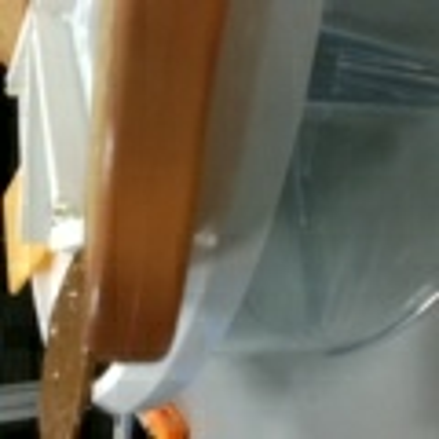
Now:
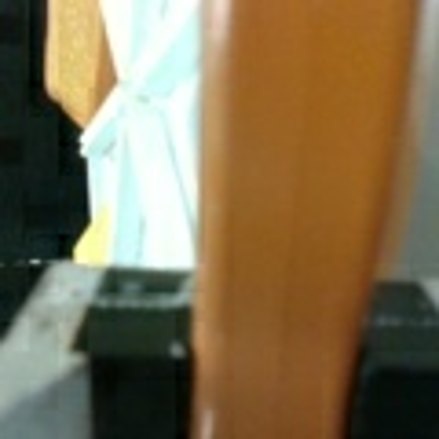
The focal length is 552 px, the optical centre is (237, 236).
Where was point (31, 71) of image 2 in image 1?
out of view
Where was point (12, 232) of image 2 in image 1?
out of view
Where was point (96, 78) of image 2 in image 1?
out of view
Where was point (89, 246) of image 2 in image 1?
[16, 189]
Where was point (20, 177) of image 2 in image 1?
out of view
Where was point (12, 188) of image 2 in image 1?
out of view
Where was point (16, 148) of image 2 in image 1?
out of view
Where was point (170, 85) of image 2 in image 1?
out of view
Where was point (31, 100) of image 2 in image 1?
out of view
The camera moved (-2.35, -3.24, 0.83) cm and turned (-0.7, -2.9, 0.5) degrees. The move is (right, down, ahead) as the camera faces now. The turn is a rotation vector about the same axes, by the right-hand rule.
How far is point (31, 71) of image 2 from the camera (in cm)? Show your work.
In image 1: out of view, so can't triangulate
Depth ≈ 59.5 cm
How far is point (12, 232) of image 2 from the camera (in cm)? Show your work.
In image 1: out of view, so can't triangulate
Depth ≈ 64.0 cm
